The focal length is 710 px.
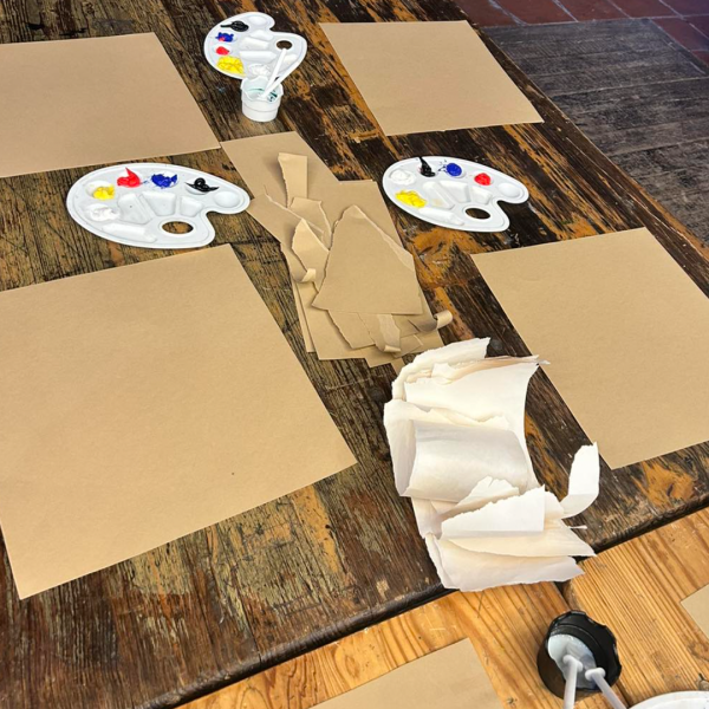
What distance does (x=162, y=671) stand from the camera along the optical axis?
598mm

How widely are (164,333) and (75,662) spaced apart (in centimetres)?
37

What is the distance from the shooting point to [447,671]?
0.65 meters

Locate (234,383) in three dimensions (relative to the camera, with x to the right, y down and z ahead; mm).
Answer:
(-135, 33, 795)

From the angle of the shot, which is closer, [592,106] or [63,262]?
[63,262]

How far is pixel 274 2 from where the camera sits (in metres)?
1.38

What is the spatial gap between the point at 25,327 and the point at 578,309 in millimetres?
715

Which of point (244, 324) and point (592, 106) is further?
point (592, 106)

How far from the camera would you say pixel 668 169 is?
2355 millimetres

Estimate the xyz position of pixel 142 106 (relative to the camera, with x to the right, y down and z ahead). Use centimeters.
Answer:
(-33, -39, 111)

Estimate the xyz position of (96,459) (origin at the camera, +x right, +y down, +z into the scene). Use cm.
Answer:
(-26, 10, 70)

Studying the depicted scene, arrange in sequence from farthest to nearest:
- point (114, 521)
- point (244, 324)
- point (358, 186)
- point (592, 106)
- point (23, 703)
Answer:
1. point (592, 106)
2. point (358, 186)
3. point (244, 324)
4. point (114, 521)
5. point (23, 703)

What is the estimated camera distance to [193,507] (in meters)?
0.69

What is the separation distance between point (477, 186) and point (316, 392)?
0.51 meters

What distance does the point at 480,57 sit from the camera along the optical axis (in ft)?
4.67

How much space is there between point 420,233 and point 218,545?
56cm

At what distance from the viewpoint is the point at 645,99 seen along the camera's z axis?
255cm

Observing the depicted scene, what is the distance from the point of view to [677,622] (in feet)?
2.39

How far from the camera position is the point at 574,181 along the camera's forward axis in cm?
122

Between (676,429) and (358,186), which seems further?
(358,186)

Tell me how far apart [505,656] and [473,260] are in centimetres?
55

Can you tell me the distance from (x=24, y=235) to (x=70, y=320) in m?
0.17

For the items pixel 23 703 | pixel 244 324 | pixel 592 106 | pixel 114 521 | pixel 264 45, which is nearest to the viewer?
pixel 23 703
